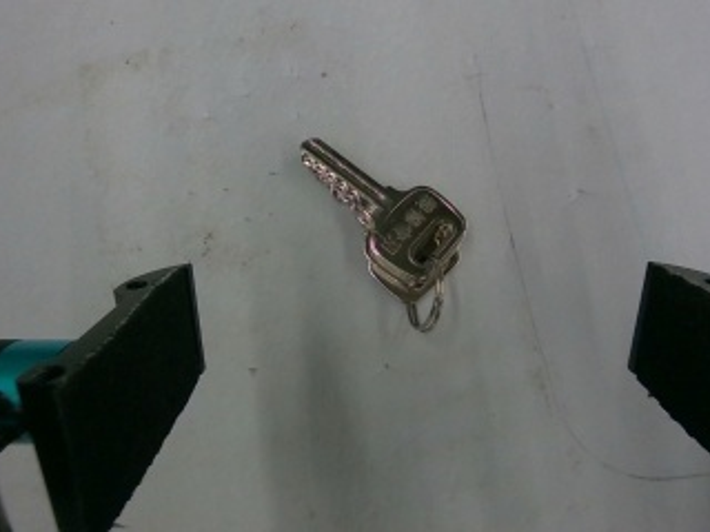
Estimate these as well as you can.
Seen from the camera, the keys at 398,227 lies at a depth of 13.2 cm.
The straight-line distance between the keys at 398,227 and the spot at 143,497 is 10.5 cm.
The z-distance from the camera to the spot at 360,504 is 13.3 cm.
Looking through the camera, the spot at 322,408 is about 13.7 cm away.
The spot at 340,497 is at a depth of 13.3 cm.
Along the camera's viewing axis, the spot at 78,218 is 15.1 cm out.
